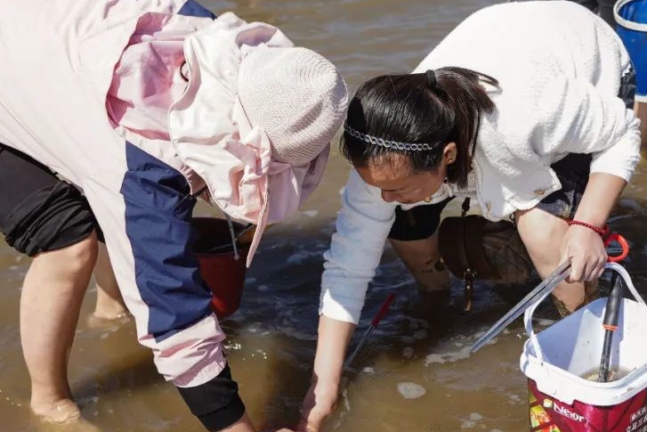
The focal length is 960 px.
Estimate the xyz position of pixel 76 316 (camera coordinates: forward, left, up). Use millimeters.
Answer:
(2697, 694, -282)

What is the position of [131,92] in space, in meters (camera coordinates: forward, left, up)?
(2.19, 0.44, 0.28)

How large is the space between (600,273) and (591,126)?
396mm

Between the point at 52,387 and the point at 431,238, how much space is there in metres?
1.30

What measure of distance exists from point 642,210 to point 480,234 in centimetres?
108

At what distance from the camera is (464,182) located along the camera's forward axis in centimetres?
262

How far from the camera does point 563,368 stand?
2.66 metres

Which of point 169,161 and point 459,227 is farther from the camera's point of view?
point 459,227

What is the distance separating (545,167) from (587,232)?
24cm

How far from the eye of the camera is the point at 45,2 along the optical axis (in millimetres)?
2379

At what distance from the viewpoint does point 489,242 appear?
3.07m

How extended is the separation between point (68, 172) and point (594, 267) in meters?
1.37

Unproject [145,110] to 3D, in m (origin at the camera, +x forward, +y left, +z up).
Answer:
(2.18, 0.40, 0.24)

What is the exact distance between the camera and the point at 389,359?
3132 millimetres

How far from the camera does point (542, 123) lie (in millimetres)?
2532

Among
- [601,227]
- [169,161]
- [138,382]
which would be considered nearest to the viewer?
[169,161]

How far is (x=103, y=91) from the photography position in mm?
2189

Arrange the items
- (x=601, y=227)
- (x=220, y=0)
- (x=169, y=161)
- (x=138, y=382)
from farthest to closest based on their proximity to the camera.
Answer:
(x=220, y=0) > (x=138, y=382) > (x=601, y=227) > (x=169, y=161)

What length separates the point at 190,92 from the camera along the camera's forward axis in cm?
216

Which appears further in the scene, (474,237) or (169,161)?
(474,237)

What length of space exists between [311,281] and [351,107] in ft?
4.21

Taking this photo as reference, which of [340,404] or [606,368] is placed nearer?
[606,368]

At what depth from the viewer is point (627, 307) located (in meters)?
2.66
